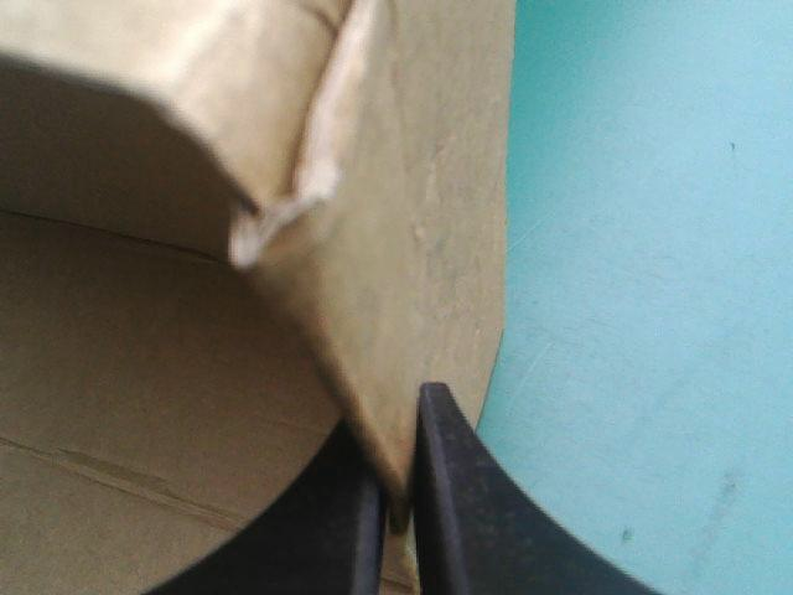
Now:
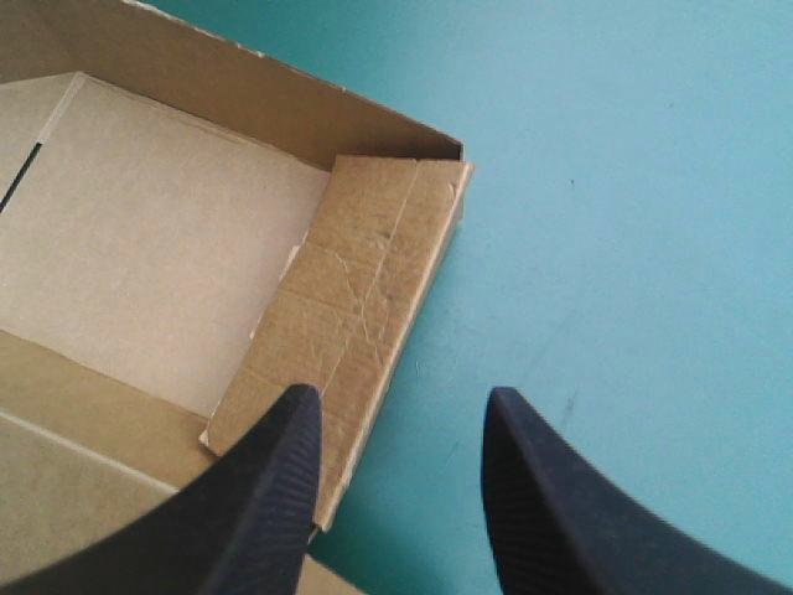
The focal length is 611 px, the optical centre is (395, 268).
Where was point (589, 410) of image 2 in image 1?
[765, 500]
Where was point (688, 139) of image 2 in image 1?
out of view
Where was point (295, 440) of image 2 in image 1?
on the gripper
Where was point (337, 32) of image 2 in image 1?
out of view
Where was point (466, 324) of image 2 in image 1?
[549, 325]
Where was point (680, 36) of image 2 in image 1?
out of view
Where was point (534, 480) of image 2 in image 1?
on the gripper
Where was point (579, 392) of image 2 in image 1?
[746, 464]
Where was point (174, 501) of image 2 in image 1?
on the gripper
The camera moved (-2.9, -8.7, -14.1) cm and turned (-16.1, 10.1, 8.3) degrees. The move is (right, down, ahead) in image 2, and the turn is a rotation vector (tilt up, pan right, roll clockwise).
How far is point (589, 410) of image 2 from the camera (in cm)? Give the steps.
Same point in image 1: (765, 500)
Lens distortion: small
With the camera's turn undone = (765, 500) rotated by (16.1, -10.1, -8.3) degrees = (630, 267)
Disparity in y = 267 - 410 = -143 px
Pixels from centre = 267 - 268 = -1 px
Depth = (focal length * move down - pixels from centre * move ahead) / disparity = (611 * (-8.7) - (-1) * (-14.1)) / (-143) = (-5315.7 - 14.1) / (-143) = -5329.8 / (-143) = 37.3 cm
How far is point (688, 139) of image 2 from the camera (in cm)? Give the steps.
Same point in image 1: out of view, so can't triangulate
Depth ≈ 40.7 cm
